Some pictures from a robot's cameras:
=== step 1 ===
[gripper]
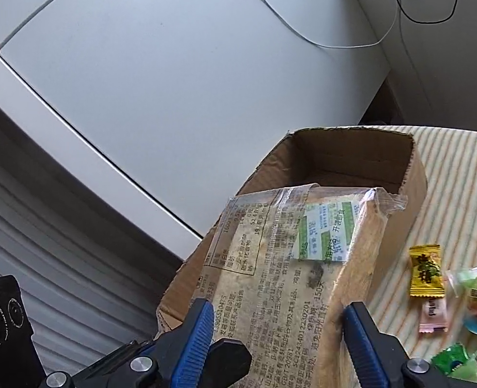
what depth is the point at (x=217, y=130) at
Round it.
41 cm
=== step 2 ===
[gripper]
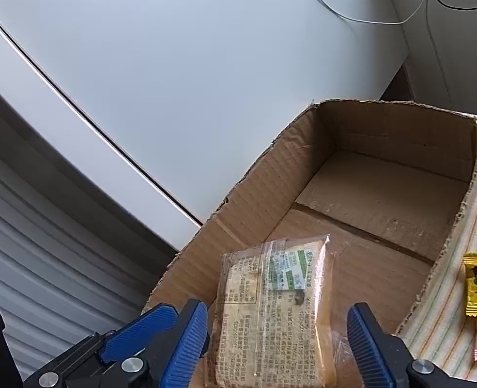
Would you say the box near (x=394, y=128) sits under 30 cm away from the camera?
yes
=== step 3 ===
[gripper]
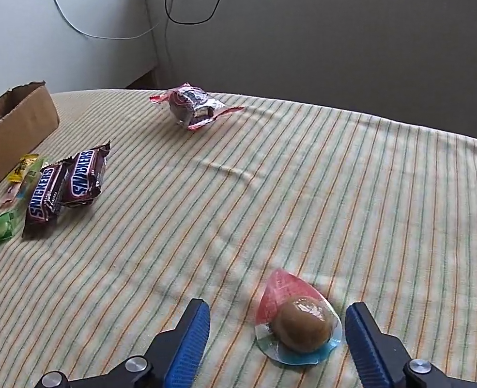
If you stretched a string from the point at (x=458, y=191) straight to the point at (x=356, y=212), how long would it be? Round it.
9 cm
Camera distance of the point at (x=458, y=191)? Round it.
18 cm
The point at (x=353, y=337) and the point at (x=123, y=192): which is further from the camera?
the point at (x=123, y=192)
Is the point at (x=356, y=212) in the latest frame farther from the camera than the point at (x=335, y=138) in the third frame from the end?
no
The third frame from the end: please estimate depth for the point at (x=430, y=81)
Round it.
58 cm
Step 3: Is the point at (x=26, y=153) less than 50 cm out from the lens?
yes
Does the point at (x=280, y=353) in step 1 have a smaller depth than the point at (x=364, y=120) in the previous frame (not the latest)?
yes
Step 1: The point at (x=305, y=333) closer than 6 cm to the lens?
no
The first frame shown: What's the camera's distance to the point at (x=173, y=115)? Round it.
37 cm
